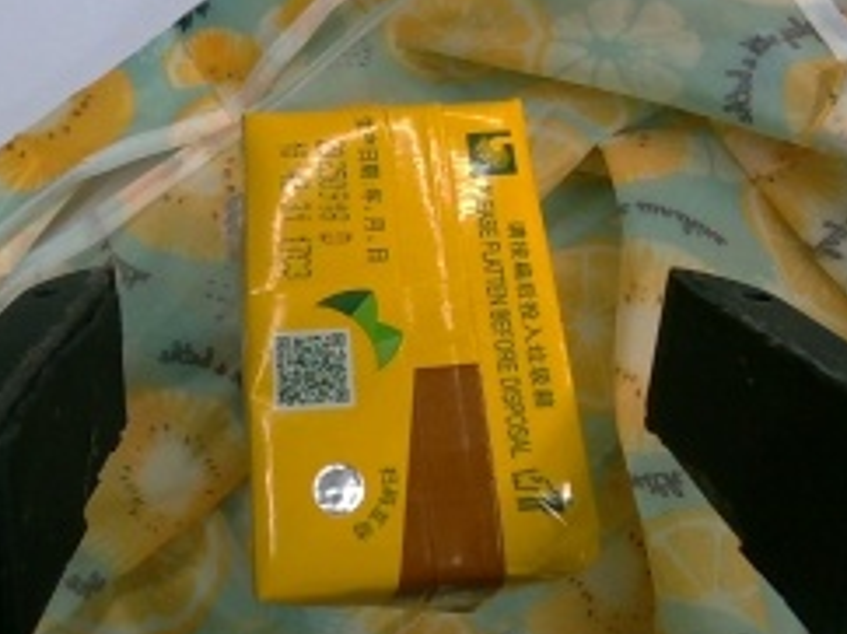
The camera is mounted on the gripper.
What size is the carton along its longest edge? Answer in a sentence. The estimated length of the carton is 6.4 cm.
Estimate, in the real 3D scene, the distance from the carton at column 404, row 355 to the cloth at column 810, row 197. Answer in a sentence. The direct distance between the carton and the cloth works out to 13.6 cm.
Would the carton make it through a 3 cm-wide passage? No
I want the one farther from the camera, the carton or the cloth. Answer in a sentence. As for the carton and the cloth, the farther away is the cloth.
